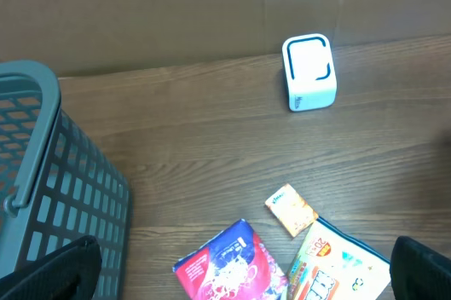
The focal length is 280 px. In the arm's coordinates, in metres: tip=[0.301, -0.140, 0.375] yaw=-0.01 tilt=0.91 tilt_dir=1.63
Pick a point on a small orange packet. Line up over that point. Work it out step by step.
Small orange packet: at (286, 203)
Spot straight below the gripper: (260, 279)
Gap right in the picture ≈ 0.046 m
Gap up in the picture ≈ 0.116 m
Picture right, in the arm's axes = (cos(yaw), sin(yaw)) = (cos(-0.01), sin(-0.01)) = (1.000, -0.010)
Picture up, in the arm's axes = (-sin(yaw), cos(yaw)) = (0.010, 1.000)
Move = gap right · picture right + gap up · picture up = 0.046 · (1.000, -0.010) + 0.116 · (0.010, 1.000) = (0.047, 0.116) m
Target = tip + move = (0.301, -0.140) + (0.047, 0.116) = (0.348, -0.024) m
Distance to move = √(0.047² + 0.116²) = 0.125 m
Lined up before moving (within 0.02 m)? 0.125 ≥ 0.02, so no
